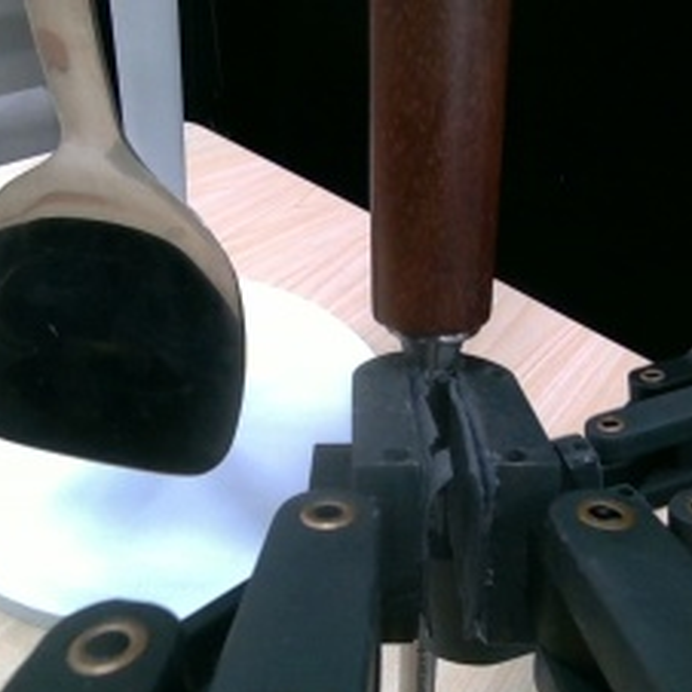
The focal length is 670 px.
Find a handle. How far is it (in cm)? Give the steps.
Location: (75, 35)
Edges: (47, 79), (101, 67)
Apparent size = sqrt((101 - 47)^2 + (79 - 67)^2) = 55 px
Actual size: about 1.4 cm
Depth = focal length * actual size / apparent size = 670 * 1.4 / 55 = 17.1 cm
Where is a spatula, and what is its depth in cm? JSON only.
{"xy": [99, 353], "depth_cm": 20.9}
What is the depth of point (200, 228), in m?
0.20
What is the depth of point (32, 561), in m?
0.24
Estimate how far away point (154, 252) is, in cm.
19.6
